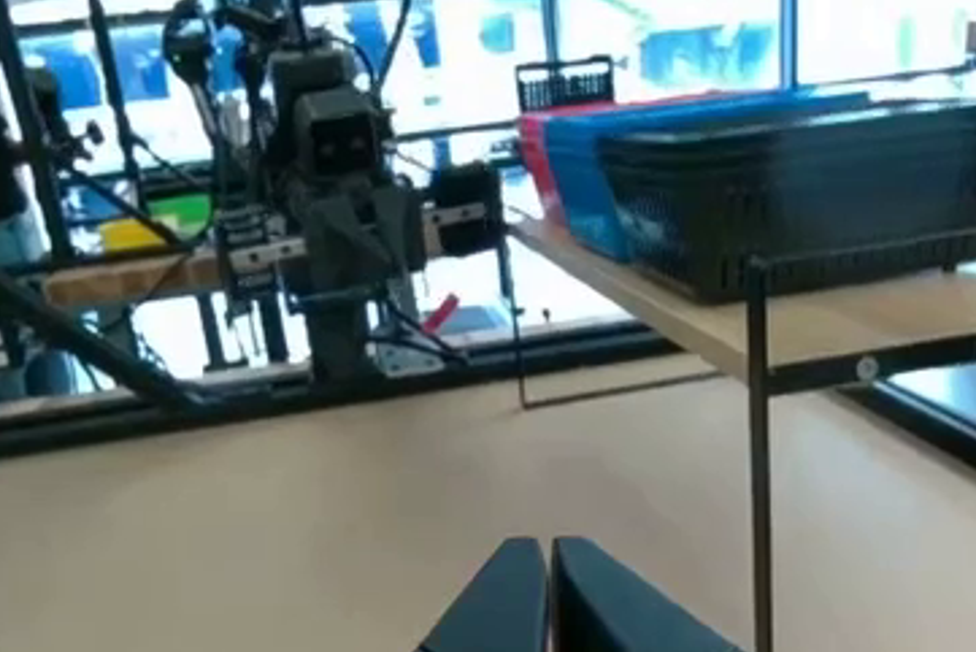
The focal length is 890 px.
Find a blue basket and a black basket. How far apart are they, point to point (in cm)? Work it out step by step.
Blue basket: at (566, 133), depth ≈ 48.0 cm
Black basket: at (842, 198), depth ≈ 34.9 cm
Difference across the image ≈ 12.0 cm
Depth difference = 48.0 − 34.9 = 13.1 cm
Distance = √(difference across the image² + depth difference²) = √(12.0² + 13.1²) = 17.8 cm
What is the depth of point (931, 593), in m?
0.401
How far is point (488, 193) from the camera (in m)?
0.581
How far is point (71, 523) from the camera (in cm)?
58.3
